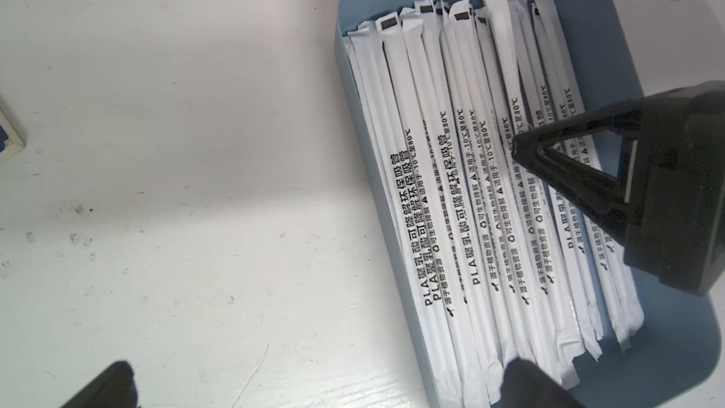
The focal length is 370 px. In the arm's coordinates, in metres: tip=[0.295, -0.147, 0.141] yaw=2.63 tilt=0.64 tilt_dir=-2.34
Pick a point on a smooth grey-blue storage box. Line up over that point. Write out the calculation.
Smooth grey-blue storage box: at (667, 361)
Going straight down, the gripper lands at: (288, 293)
Gap right in the image ~ 0.237 m
Gap up in the image ~ -0.042 m
Image right, in the arm's axes = (cos(yaw), sin(yaw)) = (cos(2.63), sin(2.63)) = (-0.872, 0.490)
Image up, in the arm's axes = (-sin(yaw), cos(yaw)) = (-0.490, -0.872)
Move = gap right * image right + gap up * image up = 0.237 * (-0.872, 0.490) + (-0.042) * (-0.490, -0.872) = (-0.186, 0.153) m
Goal = tip + move = (0.295, -0.147) + (-0.186, 0.153) = (0.109, 0.006) m
Distance to move = sqrt((-0.186)**2 + 0.153**2) = 0.241 m
Lined up before the move (within 0.02 m)? 0.241 >= 0.02, so no
